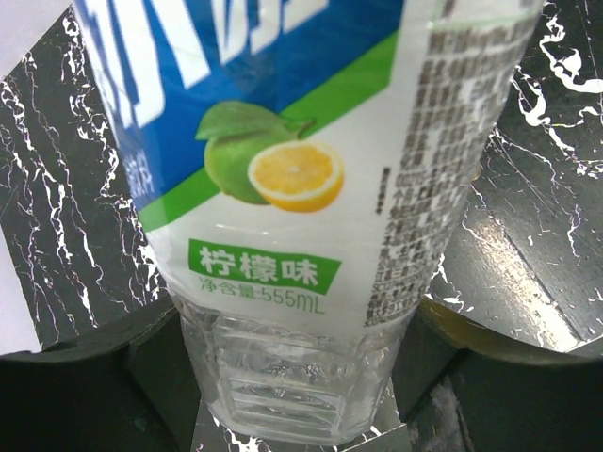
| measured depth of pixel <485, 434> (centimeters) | 7 |
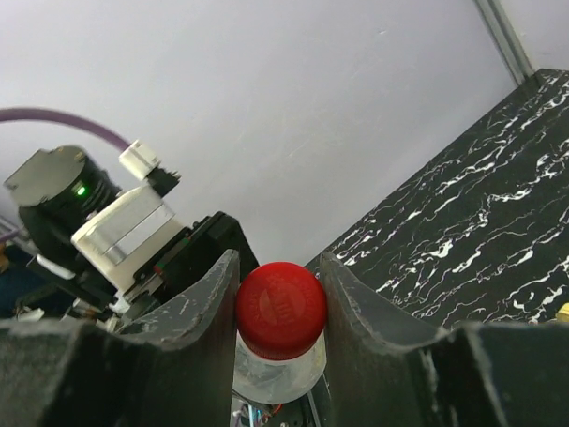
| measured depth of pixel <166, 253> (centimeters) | 24 |
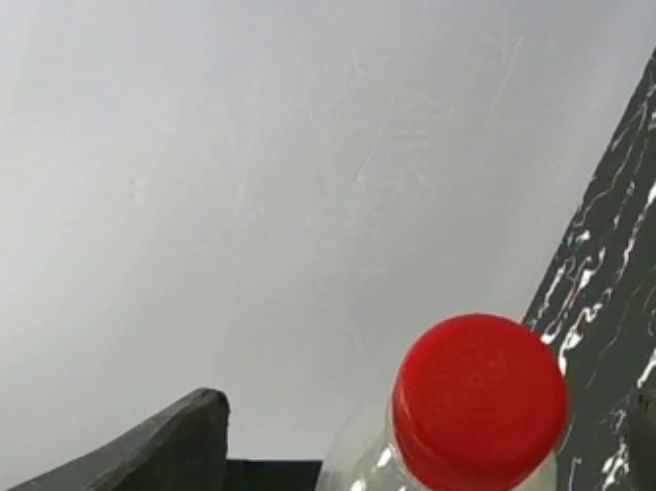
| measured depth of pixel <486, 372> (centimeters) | 13 |
